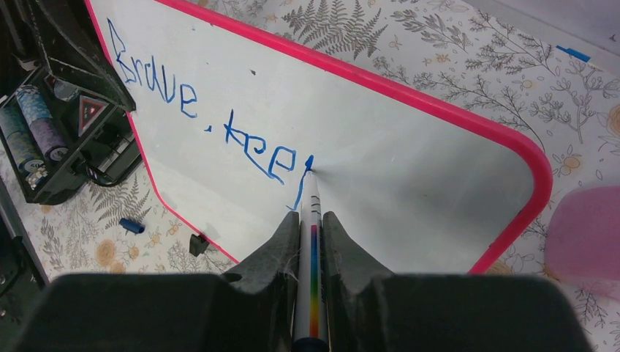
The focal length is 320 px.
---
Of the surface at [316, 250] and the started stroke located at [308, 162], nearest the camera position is the surface at [316, 250].
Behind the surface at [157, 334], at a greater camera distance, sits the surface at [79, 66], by 266 mm.
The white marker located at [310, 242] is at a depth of 118 mm.
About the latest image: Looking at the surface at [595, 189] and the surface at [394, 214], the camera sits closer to the surface at [394, 214].
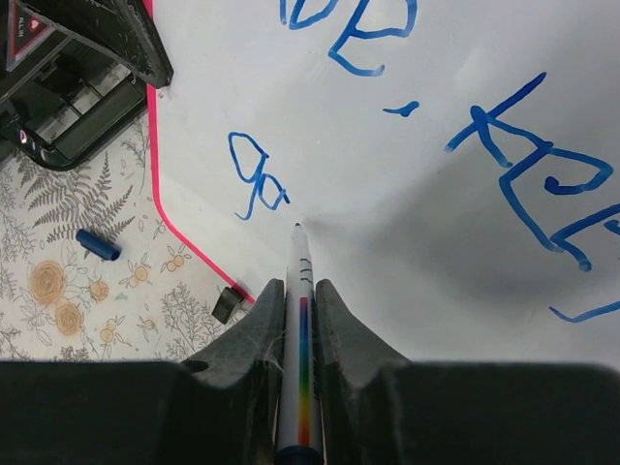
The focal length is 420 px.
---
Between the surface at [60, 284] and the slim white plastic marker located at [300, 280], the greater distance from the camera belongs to the surface at [60, 284].
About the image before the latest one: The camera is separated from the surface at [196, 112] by 248 mm.
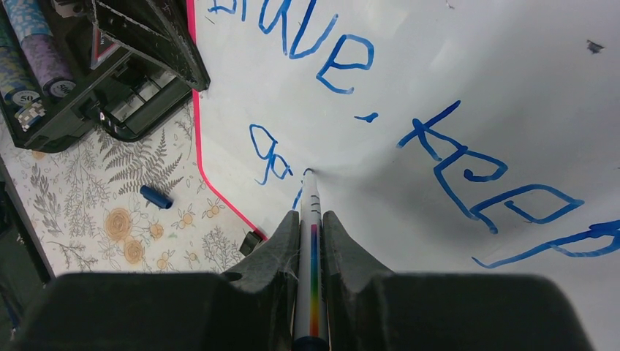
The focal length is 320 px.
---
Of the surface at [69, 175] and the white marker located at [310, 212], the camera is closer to the white marker located at [310, 212].
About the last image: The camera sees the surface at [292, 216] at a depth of 134 mm.
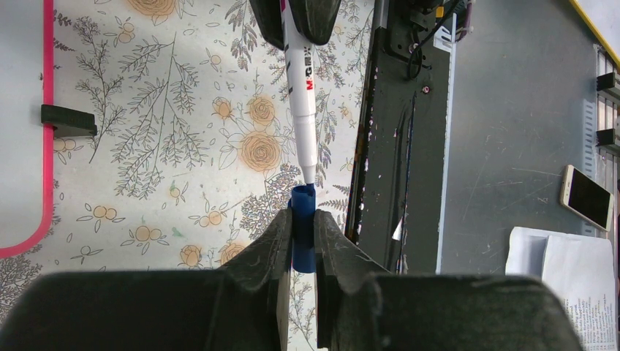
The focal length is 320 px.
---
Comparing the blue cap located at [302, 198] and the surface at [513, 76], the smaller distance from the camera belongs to the blue cap located at [302, 198].
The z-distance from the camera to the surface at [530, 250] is 477 mm.
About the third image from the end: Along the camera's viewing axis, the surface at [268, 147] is 194 mm out.
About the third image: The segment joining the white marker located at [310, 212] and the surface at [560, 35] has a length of 106 mm.
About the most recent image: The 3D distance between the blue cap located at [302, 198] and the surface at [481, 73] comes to 447 mm.
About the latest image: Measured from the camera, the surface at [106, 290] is 33 mm away.
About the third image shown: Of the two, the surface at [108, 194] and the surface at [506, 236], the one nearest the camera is the surface at [506, 236].
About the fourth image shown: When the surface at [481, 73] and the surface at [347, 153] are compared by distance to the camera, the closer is the surface at [347, 153].
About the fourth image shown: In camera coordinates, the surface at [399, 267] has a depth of 372 mm.
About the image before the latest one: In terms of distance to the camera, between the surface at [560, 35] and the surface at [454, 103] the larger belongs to the surface at [454, 103].
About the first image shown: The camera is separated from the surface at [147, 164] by 378 mm.
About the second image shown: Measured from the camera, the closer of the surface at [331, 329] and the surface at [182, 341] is the surface at [331, 329].
